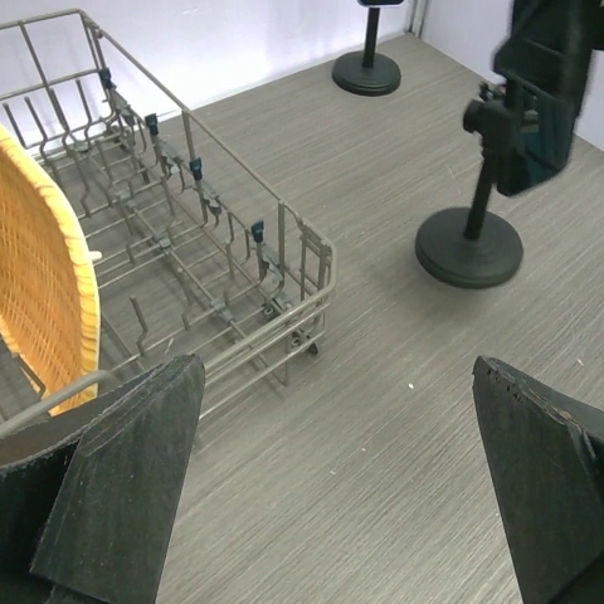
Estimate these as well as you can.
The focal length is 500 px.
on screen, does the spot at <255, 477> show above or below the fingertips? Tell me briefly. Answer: In the camera image, the spot at <255, 477> is below the fingertips.
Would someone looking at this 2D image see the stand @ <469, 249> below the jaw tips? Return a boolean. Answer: False.
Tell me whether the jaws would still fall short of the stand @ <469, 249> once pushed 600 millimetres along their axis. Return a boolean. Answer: False
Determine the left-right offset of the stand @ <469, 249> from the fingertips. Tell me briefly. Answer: About 130 millimetres to the right.
